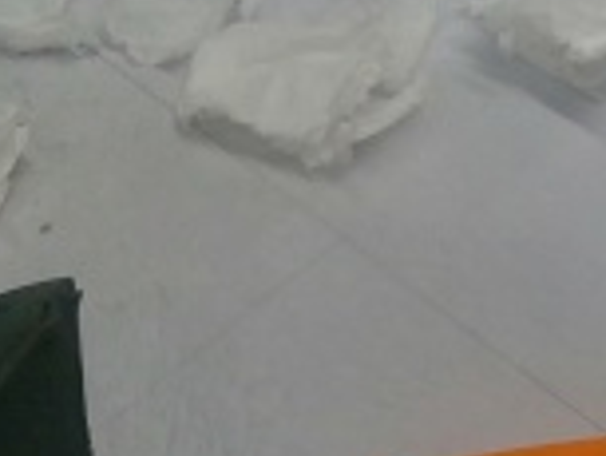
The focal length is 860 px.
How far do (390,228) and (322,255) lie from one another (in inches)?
0.70

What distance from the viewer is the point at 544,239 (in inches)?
7.80

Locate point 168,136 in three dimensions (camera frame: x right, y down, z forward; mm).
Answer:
(-34, -23, 219)

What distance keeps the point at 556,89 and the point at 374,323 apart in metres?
0.093

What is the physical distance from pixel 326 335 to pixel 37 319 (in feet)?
0.324

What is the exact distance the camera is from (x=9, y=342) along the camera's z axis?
8.2cm

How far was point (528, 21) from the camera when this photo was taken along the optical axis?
0.235 metres

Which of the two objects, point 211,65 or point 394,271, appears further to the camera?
point 211,65

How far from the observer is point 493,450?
16.3 centimetres

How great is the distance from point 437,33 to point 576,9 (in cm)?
3.8

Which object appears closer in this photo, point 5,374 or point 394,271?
point 5,374

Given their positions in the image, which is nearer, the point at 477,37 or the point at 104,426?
the point at 104,426

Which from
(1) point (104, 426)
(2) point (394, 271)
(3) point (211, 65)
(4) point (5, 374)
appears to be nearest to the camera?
(4) point (5, 374)

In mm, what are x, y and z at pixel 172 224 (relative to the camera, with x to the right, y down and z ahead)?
(-30, -1, 200)

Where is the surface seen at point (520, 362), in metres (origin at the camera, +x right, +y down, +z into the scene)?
(0.045, 0.028, 0.176)

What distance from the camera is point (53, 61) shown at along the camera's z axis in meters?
0.237

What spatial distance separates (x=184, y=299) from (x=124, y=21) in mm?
101

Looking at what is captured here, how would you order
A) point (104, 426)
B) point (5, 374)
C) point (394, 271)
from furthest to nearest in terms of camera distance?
point (394, 271) → point (104, 426) → point (5, 374)

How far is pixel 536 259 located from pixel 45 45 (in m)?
0.142

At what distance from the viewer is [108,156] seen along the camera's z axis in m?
0.214

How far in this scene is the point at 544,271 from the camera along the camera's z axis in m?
0.192

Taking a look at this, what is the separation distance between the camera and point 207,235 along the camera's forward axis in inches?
7.77

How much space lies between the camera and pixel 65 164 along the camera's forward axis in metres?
0.211
